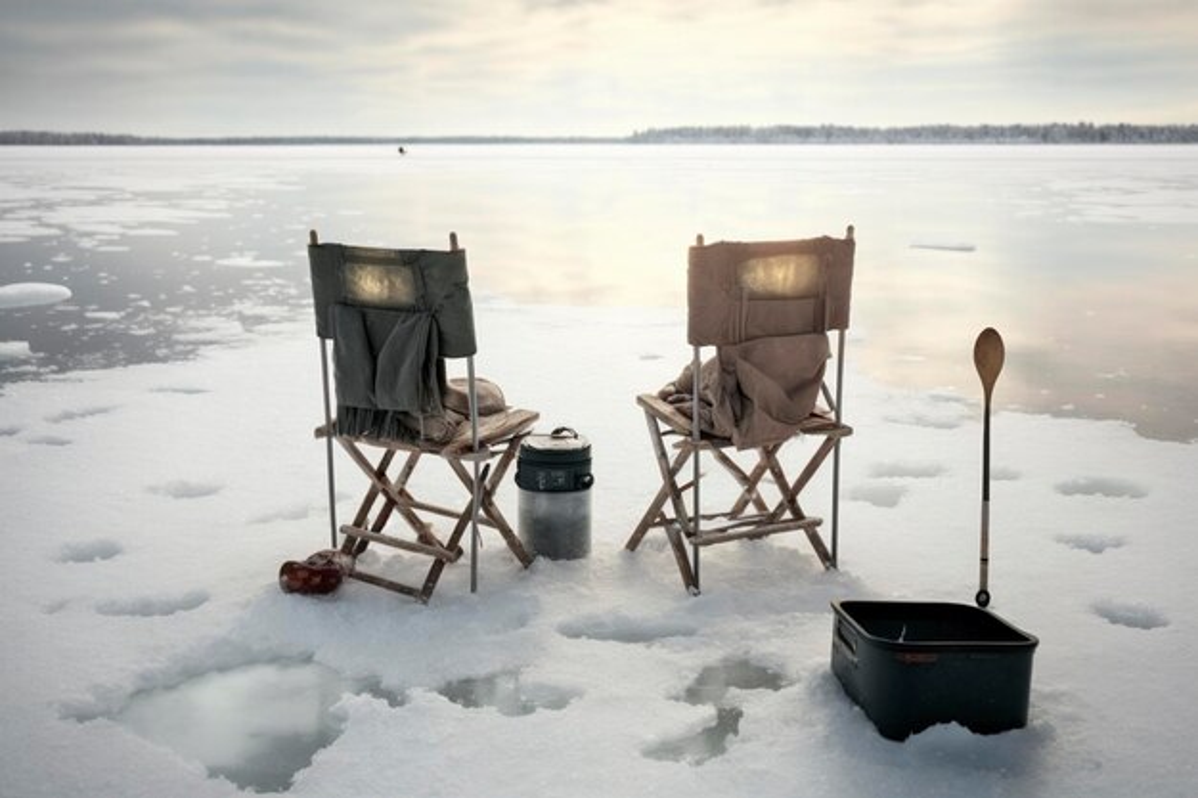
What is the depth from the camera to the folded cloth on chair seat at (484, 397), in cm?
482.8
